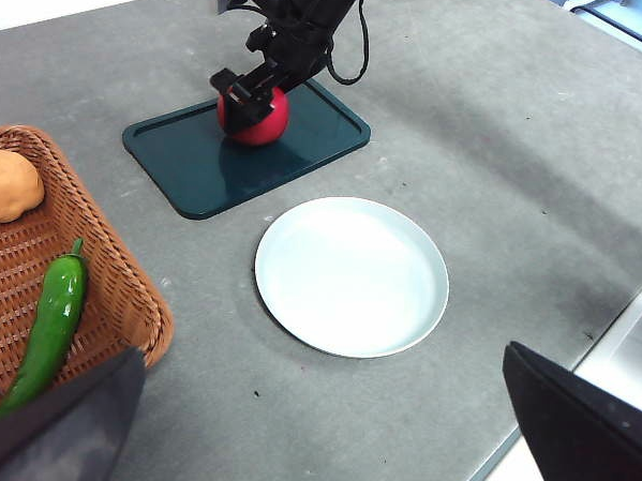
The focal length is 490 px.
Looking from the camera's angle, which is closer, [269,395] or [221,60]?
[269,395]

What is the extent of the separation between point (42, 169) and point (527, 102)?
25.14 inches

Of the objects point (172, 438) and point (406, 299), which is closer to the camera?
point (172, 438)

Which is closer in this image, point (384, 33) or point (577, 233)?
point (577, 233)

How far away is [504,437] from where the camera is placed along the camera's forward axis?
39.8 centimetres

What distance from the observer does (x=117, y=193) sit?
512mm

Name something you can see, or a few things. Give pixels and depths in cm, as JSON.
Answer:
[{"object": "tomato", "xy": [270, 125], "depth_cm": 55.0}, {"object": "tray", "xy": [212, 166], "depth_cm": 54.9}, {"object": "green pepper", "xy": [49, 320], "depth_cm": 37.2}]

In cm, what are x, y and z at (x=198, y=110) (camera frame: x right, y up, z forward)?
(-15.1, 16.0, 60.5)

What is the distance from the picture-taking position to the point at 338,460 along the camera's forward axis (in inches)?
14.64

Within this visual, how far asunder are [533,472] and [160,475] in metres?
0.28

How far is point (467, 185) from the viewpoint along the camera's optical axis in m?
0.59

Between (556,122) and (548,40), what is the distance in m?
0.25

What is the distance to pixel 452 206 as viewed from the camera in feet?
1.85

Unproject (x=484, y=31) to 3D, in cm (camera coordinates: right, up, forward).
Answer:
(28.4, 36.2, 84.5)

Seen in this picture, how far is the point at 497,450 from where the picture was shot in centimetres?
39.1

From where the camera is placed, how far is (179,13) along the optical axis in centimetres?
75.5

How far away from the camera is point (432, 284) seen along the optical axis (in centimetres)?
47.7

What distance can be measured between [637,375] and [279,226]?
1.208 feet
